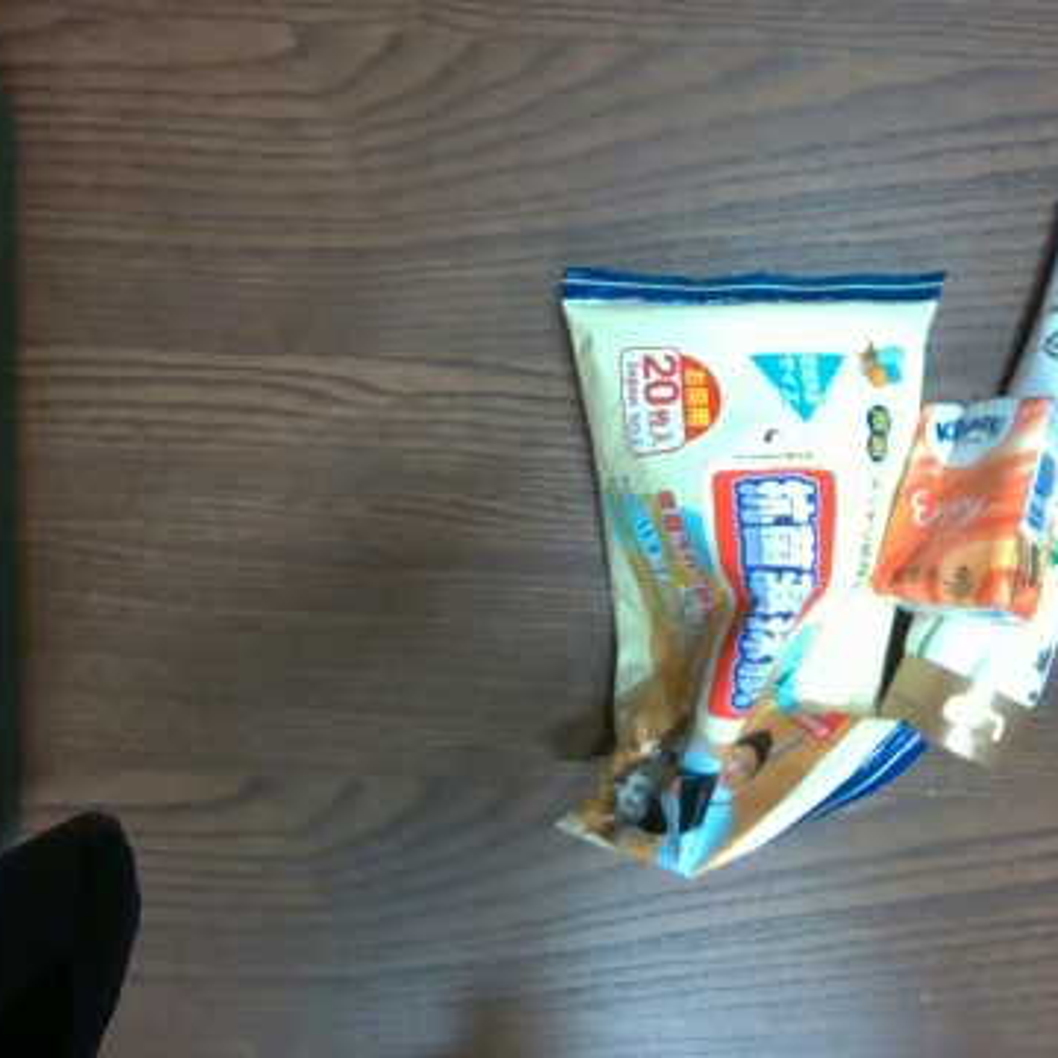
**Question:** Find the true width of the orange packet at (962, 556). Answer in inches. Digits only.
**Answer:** 2.0

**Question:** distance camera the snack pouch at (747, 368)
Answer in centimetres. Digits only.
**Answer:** 32.8

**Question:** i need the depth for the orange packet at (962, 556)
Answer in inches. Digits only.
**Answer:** 12.9

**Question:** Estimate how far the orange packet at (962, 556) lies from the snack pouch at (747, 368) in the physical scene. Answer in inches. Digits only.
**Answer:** 3.9

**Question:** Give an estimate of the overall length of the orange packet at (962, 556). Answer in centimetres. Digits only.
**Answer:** 8.2

